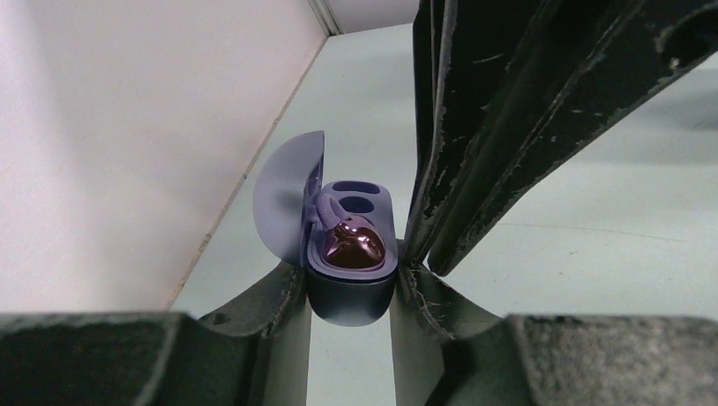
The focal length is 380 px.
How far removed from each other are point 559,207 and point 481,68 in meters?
0.405

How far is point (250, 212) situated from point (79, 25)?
13.06 inches

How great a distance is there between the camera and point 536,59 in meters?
0.068

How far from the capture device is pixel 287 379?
89 millimetres

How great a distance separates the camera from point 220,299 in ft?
1.782

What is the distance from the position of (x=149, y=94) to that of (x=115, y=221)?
189mm

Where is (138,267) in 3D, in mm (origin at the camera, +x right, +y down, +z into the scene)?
(-325, 95, 556)

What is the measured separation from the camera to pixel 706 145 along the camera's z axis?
0.394 m

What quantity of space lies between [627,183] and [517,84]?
42.2 centimetres

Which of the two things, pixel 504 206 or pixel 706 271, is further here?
pixel 706 271

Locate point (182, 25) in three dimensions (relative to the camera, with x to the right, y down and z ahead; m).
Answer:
(-0.274, -0.275, 0.583)

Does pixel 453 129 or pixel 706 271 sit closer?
pixel 453 129

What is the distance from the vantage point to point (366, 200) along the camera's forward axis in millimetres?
128

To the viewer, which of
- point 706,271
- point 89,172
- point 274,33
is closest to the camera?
point 706,271

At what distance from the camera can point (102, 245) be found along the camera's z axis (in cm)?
51.2

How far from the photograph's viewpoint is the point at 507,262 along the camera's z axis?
1.342 feet

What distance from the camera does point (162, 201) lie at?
1.900ft

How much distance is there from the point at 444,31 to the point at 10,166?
1.784 feet

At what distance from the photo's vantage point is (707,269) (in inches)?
13.19

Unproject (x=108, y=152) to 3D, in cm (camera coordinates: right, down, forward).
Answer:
(-33.9, -6.8, 51.1)

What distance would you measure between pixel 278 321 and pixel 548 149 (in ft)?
0.217

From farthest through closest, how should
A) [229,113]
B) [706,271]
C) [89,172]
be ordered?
[229,113]
[89,172]
[706,271]
